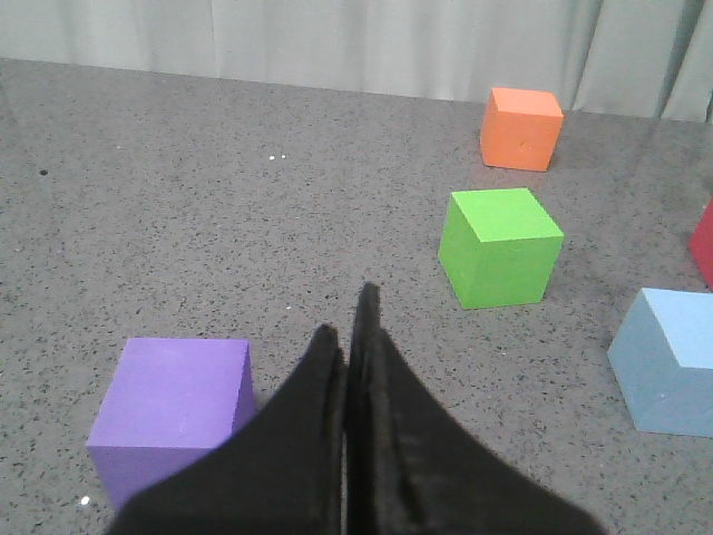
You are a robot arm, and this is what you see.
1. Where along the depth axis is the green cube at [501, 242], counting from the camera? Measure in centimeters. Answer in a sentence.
Seen from the camera, the green cube at [501, 242] lies at a depth of 35.6 centimeters.
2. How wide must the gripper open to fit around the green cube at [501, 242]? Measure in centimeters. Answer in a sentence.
A gripper closing on the green cube at [501, 242] needs an opening of about 9.1 centimeters.
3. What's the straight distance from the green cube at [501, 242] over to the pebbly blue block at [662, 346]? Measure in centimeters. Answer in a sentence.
The distance separating the green cube at [501, 242] and the pebbly blue block at [662, 346] is roughly 10.7 centimeters.
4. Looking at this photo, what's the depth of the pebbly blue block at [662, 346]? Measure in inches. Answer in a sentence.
Relative to the camera, the pebbly blue block at [662, 346] sits at a depth of 11.9 inches.
